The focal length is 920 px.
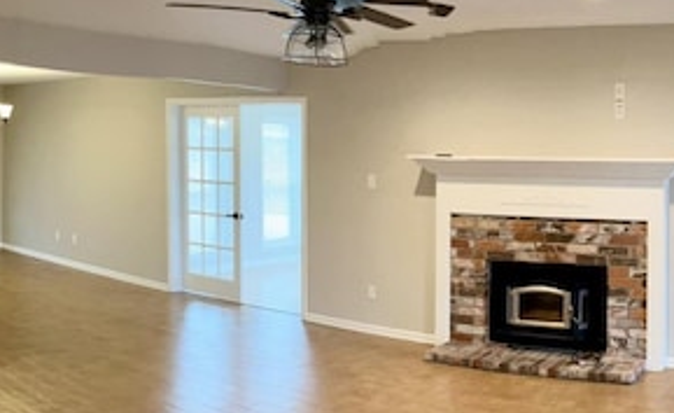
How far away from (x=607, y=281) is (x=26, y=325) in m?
4.65

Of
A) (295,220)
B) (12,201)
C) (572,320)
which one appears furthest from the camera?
(12,201)

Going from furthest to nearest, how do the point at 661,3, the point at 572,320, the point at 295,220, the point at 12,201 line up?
the point at 12,201
the point at 295,220
the point at 572,320
the point at 661,3

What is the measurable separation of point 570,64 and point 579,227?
1178 mm

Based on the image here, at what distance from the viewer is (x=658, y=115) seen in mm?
6572

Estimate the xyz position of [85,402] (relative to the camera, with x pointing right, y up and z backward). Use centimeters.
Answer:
(-149, -116, -536)

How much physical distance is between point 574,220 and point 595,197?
0.22 metres

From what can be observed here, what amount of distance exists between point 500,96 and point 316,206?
1887 millimetres

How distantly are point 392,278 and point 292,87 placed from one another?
1977 millimetres

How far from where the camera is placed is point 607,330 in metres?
6.57

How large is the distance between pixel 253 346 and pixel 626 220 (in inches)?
113

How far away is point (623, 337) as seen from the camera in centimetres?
650

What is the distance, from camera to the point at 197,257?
9.54m

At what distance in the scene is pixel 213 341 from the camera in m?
7.17

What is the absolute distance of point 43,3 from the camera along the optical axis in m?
5.58

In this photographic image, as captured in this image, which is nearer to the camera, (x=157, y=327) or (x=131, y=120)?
(x=157, y=327)

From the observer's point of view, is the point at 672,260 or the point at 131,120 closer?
the point at 672,260

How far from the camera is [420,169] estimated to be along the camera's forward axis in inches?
290

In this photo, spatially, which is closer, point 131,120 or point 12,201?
point 131,120

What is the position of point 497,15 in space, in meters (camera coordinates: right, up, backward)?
(1.05, 1.24, -6.19)

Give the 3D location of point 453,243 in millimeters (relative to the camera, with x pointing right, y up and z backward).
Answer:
(880, -289, -7058)

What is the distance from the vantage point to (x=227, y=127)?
9105 millimetres

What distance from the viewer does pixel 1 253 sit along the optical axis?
12270 mm
